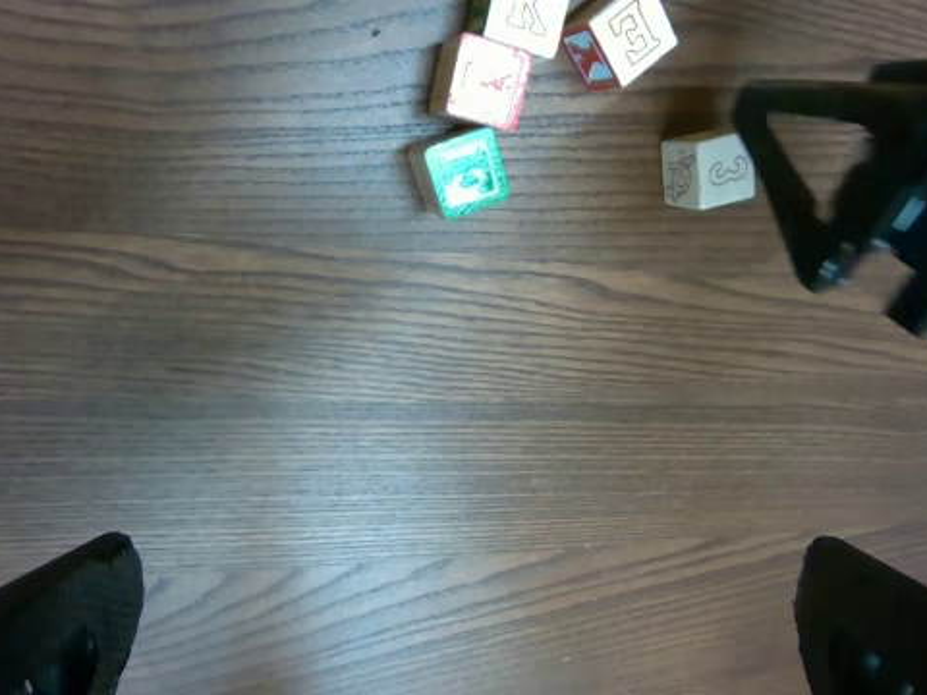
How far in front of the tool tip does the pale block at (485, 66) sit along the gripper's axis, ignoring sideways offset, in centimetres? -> 18.8 centimetres ahead.
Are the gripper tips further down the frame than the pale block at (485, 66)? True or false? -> True.
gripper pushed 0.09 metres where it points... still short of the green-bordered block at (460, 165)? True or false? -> true
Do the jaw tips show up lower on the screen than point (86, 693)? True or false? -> False.
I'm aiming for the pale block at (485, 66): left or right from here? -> For the pale block at (485, 66), it's right.
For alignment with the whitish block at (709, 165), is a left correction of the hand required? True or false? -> false
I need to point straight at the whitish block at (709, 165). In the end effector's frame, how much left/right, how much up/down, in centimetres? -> The gripper should go 11.1 centimetres to the right and 2.4 centimetres up.
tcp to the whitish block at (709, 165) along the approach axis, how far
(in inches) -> That'd be 8.4 inches.
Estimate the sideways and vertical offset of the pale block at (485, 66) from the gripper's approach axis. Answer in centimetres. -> In gripper coordinates, pointing the fingers straight at the pale block at (485, 66) calls for a shift of 1.0 centimetres to the right and 6.4 centimetres up.
